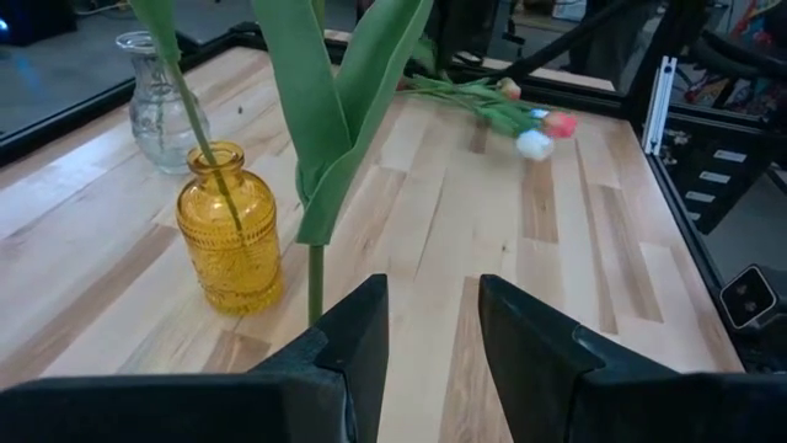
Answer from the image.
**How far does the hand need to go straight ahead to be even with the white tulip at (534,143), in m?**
0.402 m ahead.

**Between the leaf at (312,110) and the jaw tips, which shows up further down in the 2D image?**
The jaw tips are further down in the 2D image.

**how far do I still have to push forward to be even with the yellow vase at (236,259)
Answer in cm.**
Approximately 15.0 cm.

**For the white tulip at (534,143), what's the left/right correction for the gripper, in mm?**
Probably 158 mm to the right.

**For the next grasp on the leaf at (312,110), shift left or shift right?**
Left, that's it.

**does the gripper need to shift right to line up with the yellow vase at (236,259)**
No

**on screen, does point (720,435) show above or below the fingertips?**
Point (720,435) appears below the fingertips in the shot.

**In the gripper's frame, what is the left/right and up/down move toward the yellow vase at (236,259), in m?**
You'd move 0.120 m to the left and 0.059 m down.

